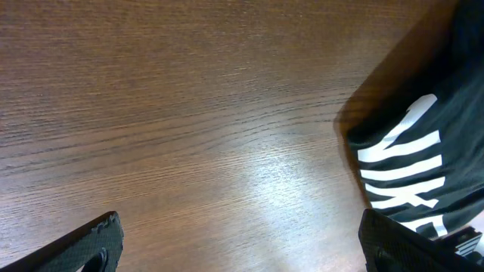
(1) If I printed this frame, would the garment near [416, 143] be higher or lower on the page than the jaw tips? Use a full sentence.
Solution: The garment near [416, 143] is higher in the frame.
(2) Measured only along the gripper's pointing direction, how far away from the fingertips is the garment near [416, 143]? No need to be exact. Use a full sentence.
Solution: Measured along the approach axis, the fingertips are short of the garment near [416, 143] by 7 inches.
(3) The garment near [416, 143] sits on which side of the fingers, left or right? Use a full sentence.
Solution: From the hand's current position, the garment near [416, 143] is to the right.
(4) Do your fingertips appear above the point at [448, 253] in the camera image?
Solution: Yes.
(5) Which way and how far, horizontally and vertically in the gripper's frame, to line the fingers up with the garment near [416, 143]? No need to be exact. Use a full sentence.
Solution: To line the gripper up with the garment near [416, 143] in its own frame, it should move 8 inches right and 2 inches down.
